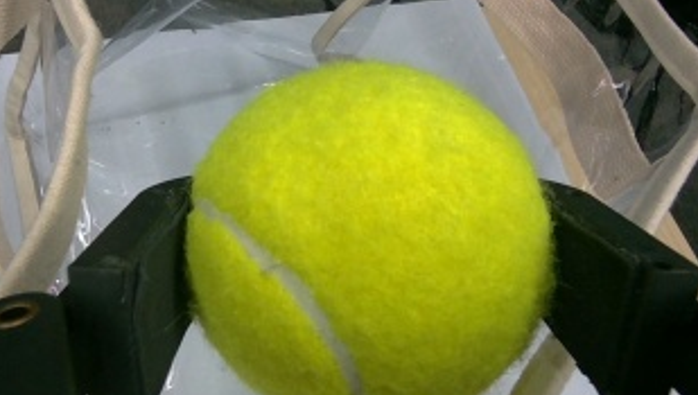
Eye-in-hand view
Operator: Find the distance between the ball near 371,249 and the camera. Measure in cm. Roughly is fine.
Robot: Around 7 cm.
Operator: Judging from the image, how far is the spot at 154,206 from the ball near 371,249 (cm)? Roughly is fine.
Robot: Around 4 cm.
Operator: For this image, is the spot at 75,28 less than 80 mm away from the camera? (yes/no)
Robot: No.
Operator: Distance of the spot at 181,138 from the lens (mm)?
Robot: Around 314 mm.
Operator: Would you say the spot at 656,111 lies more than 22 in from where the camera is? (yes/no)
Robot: Yes.
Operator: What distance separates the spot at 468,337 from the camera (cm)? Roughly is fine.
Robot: Around 7 cm.
